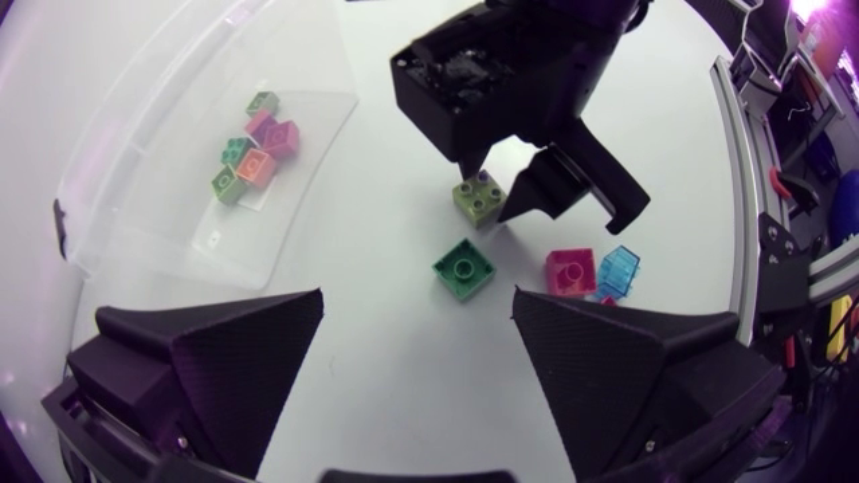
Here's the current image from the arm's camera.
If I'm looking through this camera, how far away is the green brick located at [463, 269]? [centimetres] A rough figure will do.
21 centimetres
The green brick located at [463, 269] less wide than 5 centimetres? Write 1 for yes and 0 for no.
1
